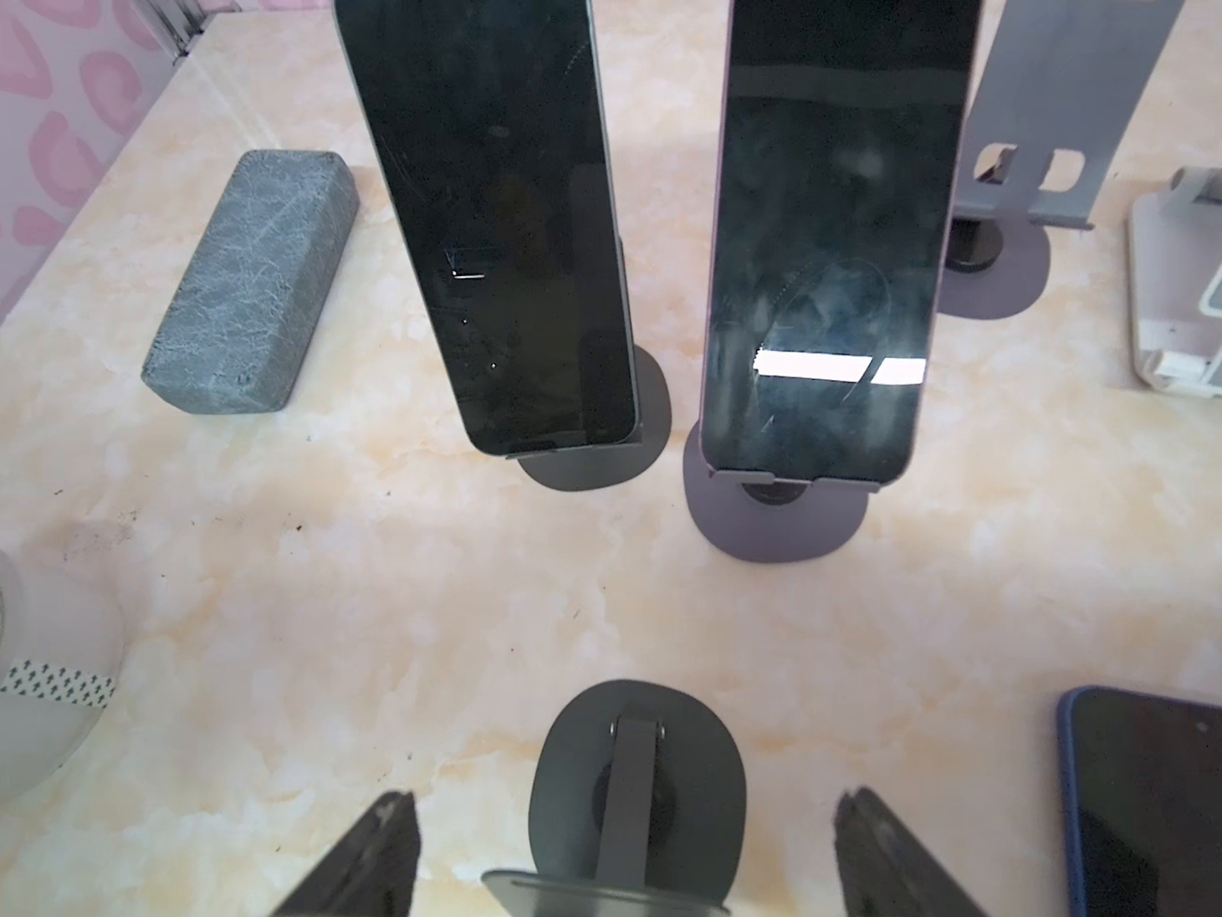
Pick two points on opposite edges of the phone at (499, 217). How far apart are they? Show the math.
True size: about 6.9 cm
Edges: (402, 231), (612, 203)
Apparent size = sqrt((612 - 402)^2 + (231 - 203)^2) = 212 px
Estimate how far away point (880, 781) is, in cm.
21.0
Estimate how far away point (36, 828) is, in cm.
24.0
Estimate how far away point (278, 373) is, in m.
0.300
